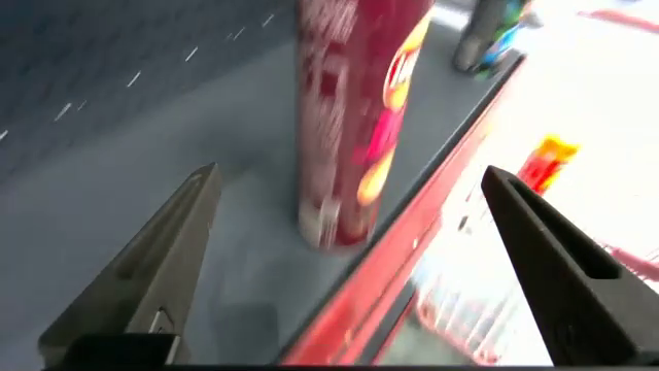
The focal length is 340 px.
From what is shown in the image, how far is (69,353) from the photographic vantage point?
0.061 meters

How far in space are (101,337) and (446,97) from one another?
43.6 centimetres

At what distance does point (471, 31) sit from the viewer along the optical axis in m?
0.431

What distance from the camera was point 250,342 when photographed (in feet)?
0.734

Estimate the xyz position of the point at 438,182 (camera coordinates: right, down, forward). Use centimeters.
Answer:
(11.0, -1.2, 33.8)

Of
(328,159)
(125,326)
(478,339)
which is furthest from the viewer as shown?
(478,339)

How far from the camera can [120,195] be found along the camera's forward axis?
11.82 inches

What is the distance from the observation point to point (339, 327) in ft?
0.837

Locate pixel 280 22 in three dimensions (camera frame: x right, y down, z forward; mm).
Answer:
(-70, -253, 487)

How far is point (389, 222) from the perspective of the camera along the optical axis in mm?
296

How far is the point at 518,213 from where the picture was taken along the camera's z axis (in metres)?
0.101

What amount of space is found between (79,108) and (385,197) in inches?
12.17

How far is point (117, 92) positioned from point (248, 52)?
0.181 meters

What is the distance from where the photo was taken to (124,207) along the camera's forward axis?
0.954ft

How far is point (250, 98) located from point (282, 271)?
23.6 centimetres

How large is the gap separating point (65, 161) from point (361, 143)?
30.8 centimetres

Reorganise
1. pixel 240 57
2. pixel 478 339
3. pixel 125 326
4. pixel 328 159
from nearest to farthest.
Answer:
pixel 125 326, pixel 328 159, pixel 240 57, pixel 478 339

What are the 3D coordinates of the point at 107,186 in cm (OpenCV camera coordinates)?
(-20.3, -0.9, 30.6)

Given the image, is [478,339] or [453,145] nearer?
[453,145]

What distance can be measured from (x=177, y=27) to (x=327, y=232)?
0.952 feet

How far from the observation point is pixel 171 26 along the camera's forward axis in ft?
1.170

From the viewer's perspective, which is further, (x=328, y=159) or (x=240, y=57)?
(x=240, y=57)
